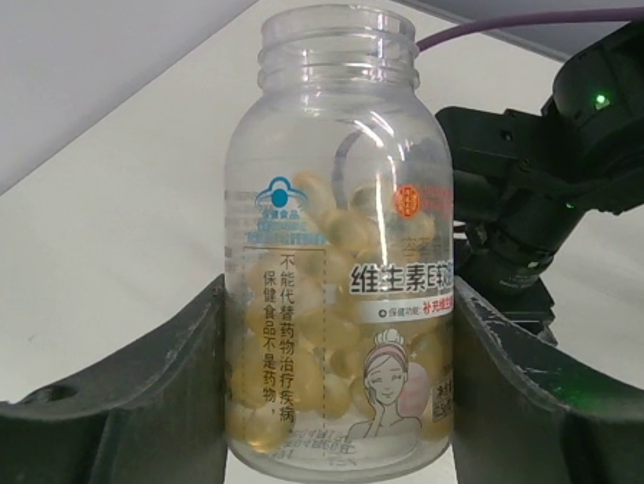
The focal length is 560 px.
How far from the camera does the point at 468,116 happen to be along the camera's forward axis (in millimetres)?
325

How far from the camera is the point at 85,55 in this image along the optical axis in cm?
65.0

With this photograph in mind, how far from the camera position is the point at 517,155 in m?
0.312

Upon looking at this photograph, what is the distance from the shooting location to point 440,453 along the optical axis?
0.116 metres

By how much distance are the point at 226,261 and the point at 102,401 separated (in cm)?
5.0

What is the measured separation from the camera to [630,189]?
300mm

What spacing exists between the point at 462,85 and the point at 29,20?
0.501 m

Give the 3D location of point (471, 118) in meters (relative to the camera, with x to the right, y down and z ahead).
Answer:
(0.089, -0.074, 0.325)

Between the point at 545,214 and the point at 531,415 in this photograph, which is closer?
the point at 531,415

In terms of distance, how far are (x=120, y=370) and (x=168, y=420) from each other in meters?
0.011

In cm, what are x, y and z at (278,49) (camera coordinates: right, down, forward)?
(-0.9, -4.1, 11.8)

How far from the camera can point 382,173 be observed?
108mm

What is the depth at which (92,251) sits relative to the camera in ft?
1.947

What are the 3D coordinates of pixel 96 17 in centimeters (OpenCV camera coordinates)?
(-25.7, -25.6, 64.0)

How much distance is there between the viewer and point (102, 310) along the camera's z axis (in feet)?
1.817

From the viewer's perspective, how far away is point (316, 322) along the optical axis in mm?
107

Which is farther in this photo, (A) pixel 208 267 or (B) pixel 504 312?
(A) pixel 208 267

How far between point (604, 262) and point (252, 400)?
1.731 ft

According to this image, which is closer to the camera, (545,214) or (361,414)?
(361,414)

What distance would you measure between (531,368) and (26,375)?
1.759 ft

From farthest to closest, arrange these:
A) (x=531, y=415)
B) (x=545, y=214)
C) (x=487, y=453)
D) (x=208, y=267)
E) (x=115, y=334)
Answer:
(x=208, y=267)
(x=115, y=334)
(x=545, y=214)
(x=487, y=453)
(x=531, y=415)

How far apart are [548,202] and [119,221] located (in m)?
0.455

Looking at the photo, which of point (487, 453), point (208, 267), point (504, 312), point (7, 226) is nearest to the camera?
point (487, 453)
